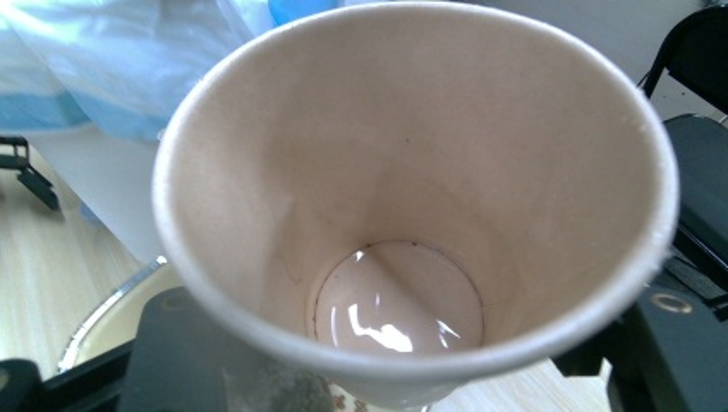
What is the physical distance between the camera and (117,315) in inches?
6.97

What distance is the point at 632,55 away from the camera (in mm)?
1332

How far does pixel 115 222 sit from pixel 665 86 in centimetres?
142.5

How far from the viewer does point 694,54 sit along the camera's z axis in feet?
2.22

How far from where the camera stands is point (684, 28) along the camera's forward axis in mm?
688

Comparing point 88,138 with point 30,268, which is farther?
point 30,268

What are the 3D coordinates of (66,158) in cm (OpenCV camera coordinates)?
(-16.3, -2.6, 20.3)

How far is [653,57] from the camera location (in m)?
1.29

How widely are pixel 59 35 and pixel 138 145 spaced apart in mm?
72

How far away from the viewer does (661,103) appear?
1.14 m

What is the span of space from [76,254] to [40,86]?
0.739 ft

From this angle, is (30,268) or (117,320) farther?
(30,268)

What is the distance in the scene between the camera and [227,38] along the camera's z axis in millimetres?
143

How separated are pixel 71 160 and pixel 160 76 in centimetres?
10.6

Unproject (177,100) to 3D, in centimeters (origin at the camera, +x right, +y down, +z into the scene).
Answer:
(-7.6, -4.3, 15.1)

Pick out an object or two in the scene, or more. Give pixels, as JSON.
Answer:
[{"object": "cup", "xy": [412, 196]}]

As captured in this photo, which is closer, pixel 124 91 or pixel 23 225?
pixel 124 91

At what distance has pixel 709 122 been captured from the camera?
929 mm
